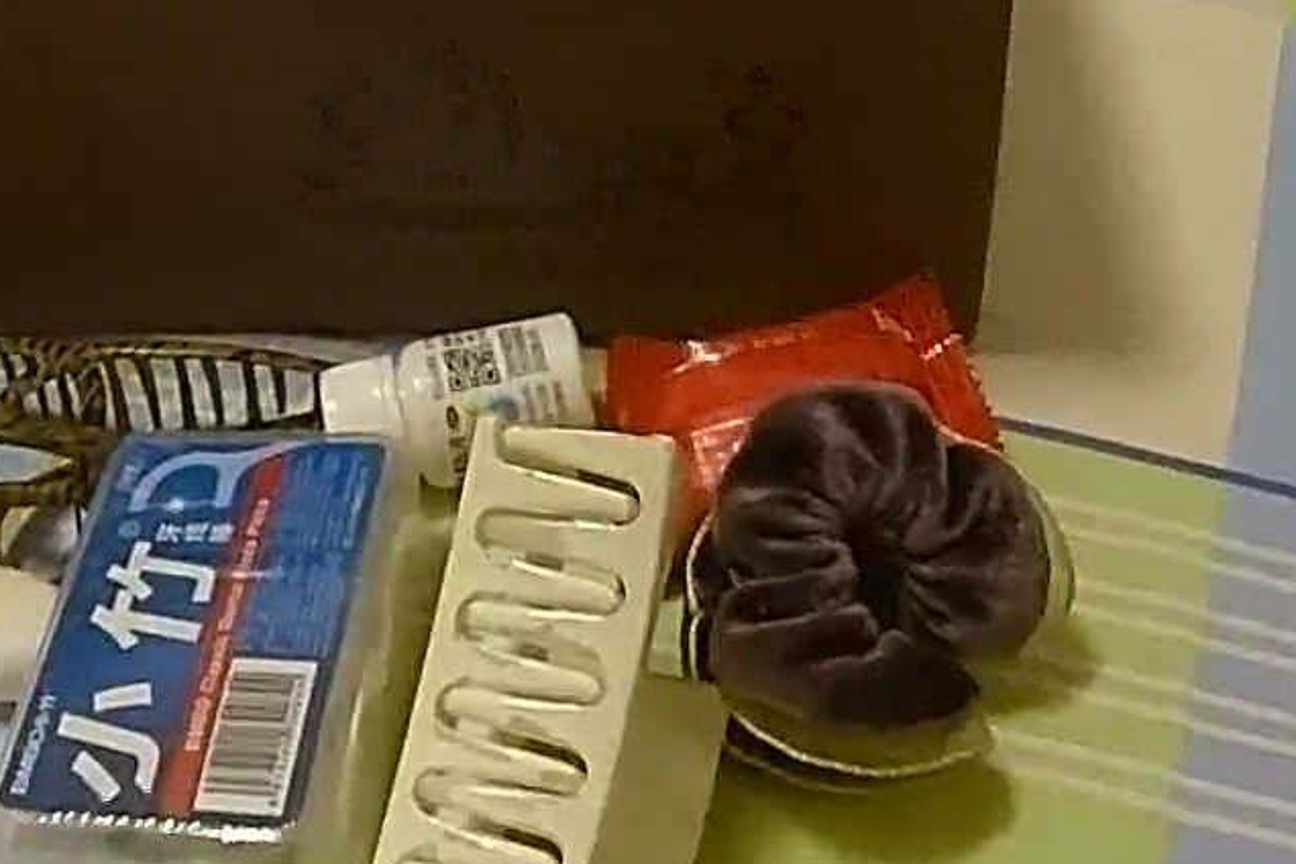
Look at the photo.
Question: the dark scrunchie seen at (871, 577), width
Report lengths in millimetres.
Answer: about 51 mm

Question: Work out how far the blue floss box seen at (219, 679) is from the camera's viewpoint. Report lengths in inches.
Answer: about 8.9 in

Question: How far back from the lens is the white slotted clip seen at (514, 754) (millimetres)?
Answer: about 192 mm

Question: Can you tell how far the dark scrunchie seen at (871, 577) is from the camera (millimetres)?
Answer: about 222 mm

